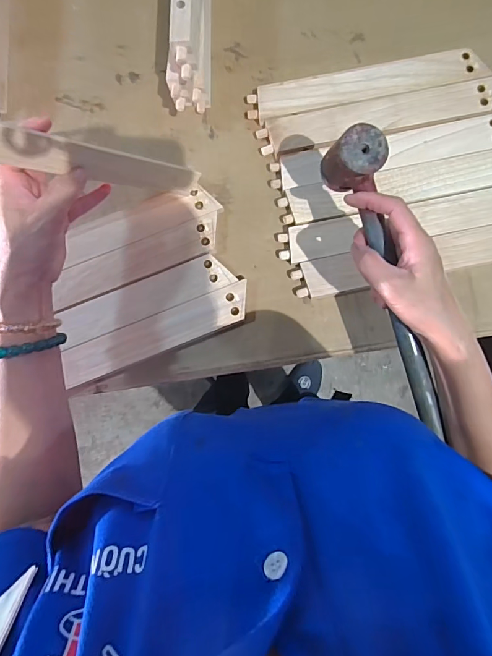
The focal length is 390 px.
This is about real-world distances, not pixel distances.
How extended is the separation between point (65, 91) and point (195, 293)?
12.67 inches

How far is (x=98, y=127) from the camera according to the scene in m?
0.481

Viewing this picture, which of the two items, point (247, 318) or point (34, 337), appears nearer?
point (34, 337)

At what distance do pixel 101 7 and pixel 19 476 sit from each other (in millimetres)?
566

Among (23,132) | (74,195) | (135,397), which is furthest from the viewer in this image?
(135,397)

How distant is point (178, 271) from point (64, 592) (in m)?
0.321

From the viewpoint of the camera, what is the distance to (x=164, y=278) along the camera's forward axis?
18.35 inches

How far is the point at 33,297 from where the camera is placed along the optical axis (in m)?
0.343

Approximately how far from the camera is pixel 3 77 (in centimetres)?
47.8

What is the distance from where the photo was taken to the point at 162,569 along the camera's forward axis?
0.652 ft

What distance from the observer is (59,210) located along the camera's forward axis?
32.6cm

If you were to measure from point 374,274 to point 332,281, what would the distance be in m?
0.136

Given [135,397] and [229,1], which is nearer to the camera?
[229,1]

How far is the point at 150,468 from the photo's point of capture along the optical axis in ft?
0.789

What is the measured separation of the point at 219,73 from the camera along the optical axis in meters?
0.468

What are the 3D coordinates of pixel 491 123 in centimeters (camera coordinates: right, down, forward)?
(29.5, -24.8, 42.5)

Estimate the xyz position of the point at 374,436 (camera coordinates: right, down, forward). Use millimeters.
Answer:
(82, 65, 255)

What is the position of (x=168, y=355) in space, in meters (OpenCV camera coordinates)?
(-0.089, 0.026, 0.475)

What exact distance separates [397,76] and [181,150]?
28.3 cm

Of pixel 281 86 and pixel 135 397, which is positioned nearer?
pixel 281 86

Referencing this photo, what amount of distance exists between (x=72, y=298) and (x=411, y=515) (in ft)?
1.361

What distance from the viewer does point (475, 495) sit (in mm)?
228

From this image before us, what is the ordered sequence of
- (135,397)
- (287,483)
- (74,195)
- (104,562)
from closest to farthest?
(104,562) < (287,483) < (74,195) < (135,397)
